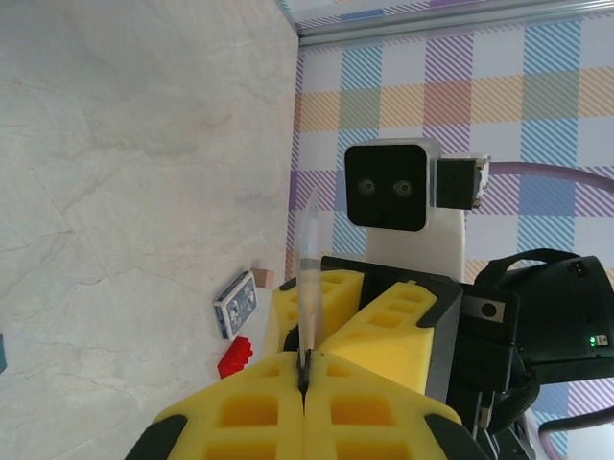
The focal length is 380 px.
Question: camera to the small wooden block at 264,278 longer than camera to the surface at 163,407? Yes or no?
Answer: yes

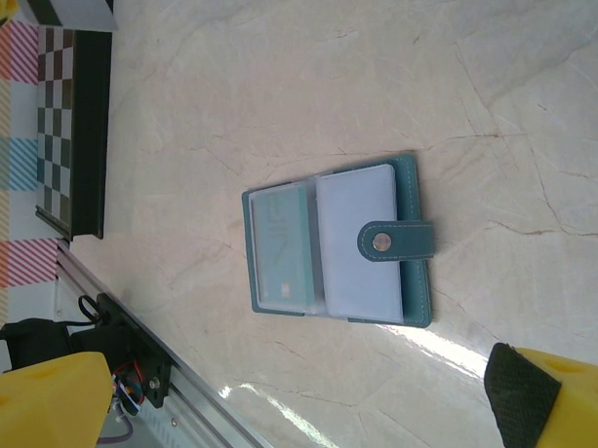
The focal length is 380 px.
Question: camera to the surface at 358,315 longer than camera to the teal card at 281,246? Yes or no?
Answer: no

